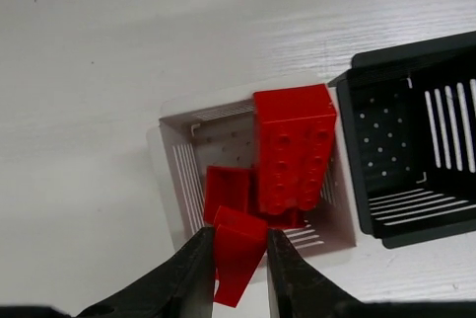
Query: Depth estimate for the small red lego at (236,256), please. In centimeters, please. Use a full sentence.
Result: The camera is separated from the small red lego at (236,256) by 14.4 cm.
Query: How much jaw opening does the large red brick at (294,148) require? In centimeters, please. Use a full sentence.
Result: The width of the large red brick at (294,148) is 3.2 cm.
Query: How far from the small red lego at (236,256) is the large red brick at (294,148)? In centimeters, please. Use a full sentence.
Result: The distance separating the large red brick at (294,148) and the small red lego at (236,256) is roughly 5.2 cm.
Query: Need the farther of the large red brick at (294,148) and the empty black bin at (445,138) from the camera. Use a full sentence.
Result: From the camera's viewpoint, the farther of the large red brick at (294,148) and the empty black bin at (445,138) is the empty black bin.
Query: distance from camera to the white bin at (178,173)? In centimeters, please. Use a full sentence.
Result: The depth of the white bin at (178,173) is 18.5 cm.
